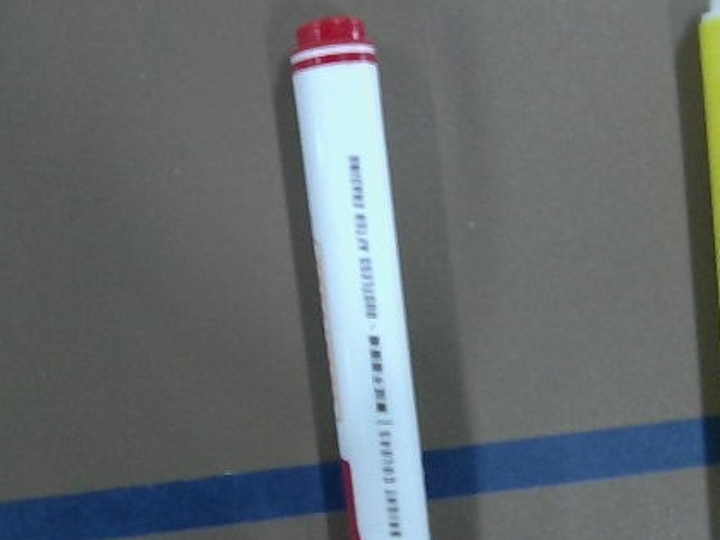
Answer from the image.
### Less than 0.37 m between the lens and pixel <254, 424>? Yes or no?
Yes

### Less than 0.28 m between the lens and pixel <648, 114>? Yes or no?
Yes

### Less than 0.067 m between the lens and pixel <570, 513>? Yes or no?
No

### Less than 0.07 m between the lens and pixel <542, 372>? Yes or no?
No

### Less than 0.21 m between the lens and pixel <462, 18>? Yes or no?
Yes

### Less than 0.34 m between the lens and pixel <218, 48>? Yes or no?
Yes

